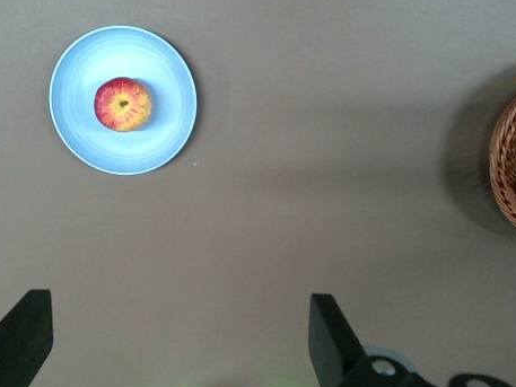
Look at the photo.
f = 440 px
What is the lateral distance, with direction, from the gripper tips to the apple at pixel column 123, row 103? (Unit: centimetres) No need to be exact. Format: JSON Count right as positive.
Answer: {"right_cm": -10}
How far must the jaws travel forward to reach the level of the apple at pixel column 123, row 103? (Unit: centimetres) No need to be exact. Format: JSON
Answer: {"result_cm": 39}
